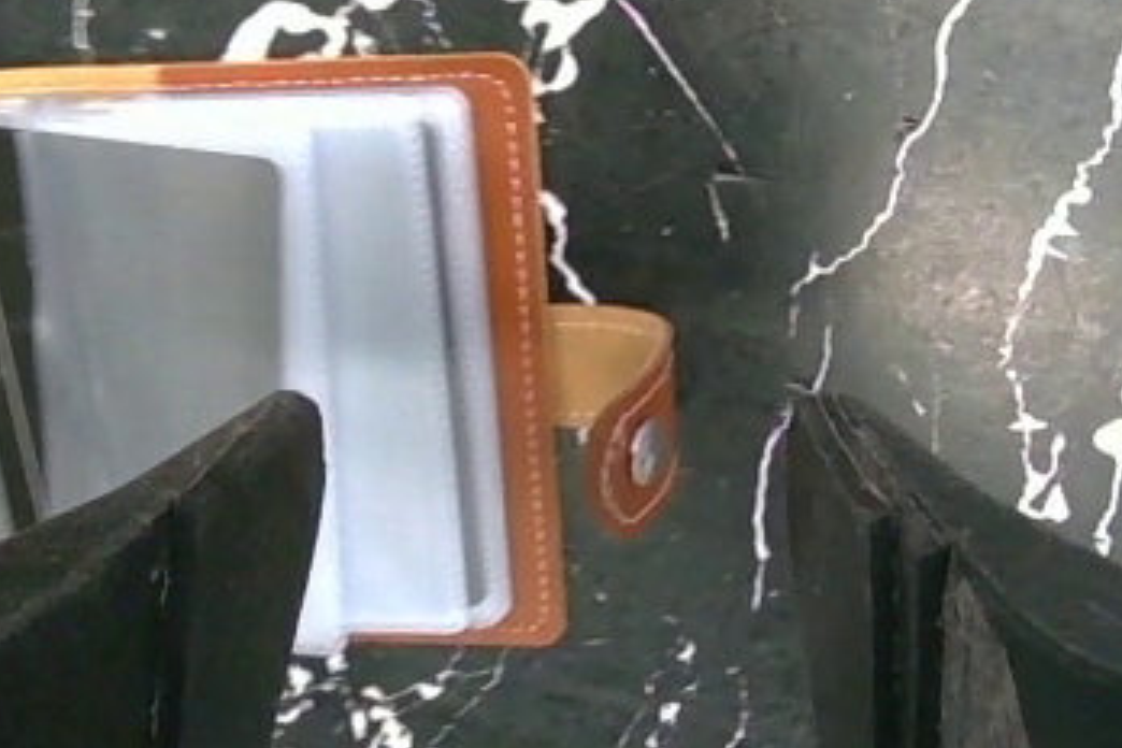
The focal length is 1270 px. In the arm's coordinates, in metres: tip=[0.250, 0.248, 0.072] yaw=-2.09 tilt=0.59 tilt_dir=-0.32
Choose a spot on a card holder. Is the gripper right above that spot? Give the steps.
Card holder: at (185, 243)
Going straight down, the gripper lands at: (607, 270)
Offset right in the image ≈ -0.069 m
Offset up in the image ≈ 0.003 m
Image right, in the arm's axes = (cos(yaw), sin(yaw)) = (cos(-2.09), sin(-2.09)) = (-0.496, -0.868)
Image up, in the arm's axes = (-sin(yaw), cos(yaw)) = (0.868, -0.496)
Move = offset right · image right + offset up · image up = -0.069 · (-0.496, -0.868) + 0.003 · (0.868, -0.496) = (0.037, 0.058) m
Target = tip + move = (0.250, 0.248) + (0.037, 0.058) = (0.287, 0.306) m
Length of the move = √(0.037² + 0.058²) = 0.069 m
Lined up (within 0.02 m)? 0.069 ≥ 0.02, so no
